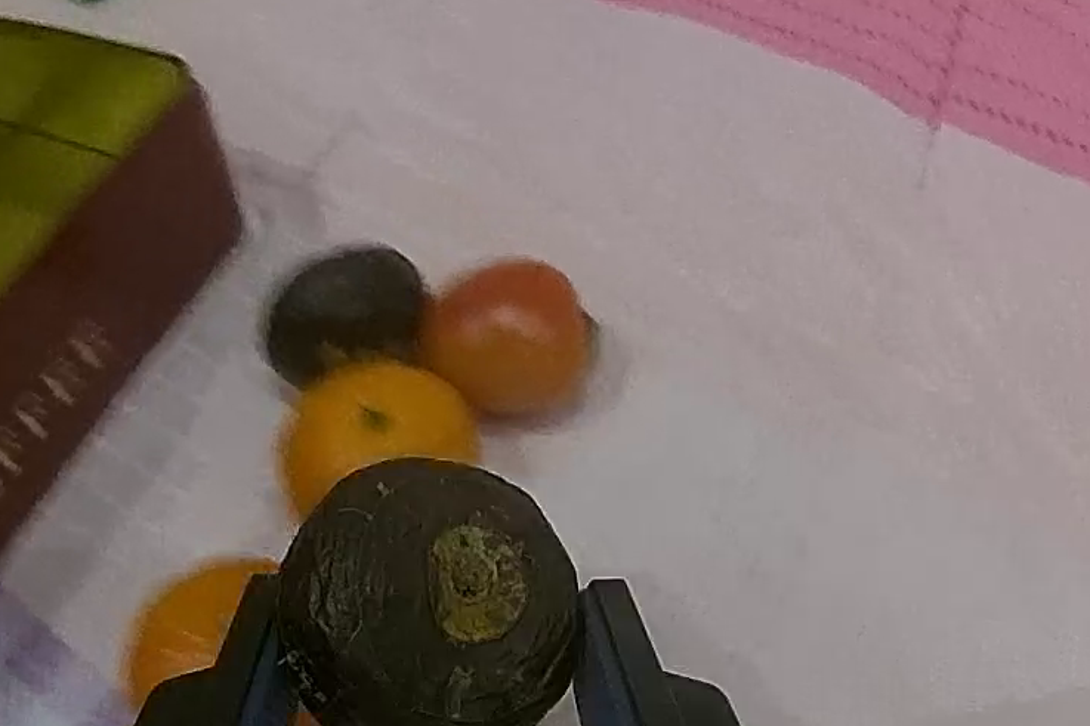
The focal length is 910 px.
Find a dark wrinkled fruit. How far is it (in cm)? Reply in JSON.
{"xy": [426, 633], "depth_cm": 9.9}
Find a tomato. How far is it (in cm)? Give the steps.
Location: (505, 333)
Endpoints: (455, 281), (575, 401)
Span in pixels = √((575 - 455)² + (401 - 281)²) = 170 px
True span ≈ 3.4 cm
Depth = focal length · true span / span in pixels = 910 · 3.4 / 170 = 18.2 cm
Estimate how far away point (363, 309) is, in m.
0.180
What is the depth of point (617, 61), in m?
0.260
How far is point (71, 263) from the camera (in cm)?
17.7
